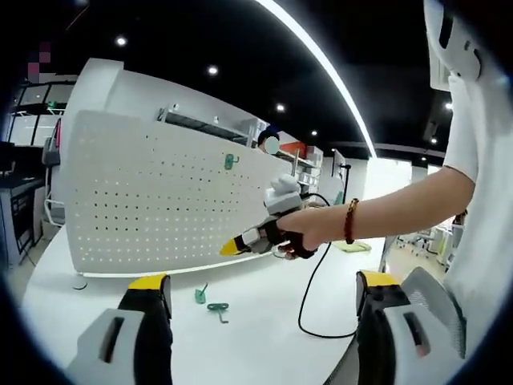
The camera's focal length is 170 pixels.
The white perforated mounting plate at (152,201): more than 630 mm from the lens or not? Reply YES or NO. NO
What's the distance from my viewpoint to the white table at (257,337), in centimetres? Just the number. 22.7
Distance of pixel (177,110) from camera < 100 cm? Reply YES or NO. NO
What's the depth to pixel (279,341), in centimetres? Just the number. 22.0
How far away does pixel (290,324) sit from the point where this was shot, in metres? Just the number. 0.270
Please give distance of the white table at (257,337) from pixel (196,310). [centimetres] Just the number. 13.2
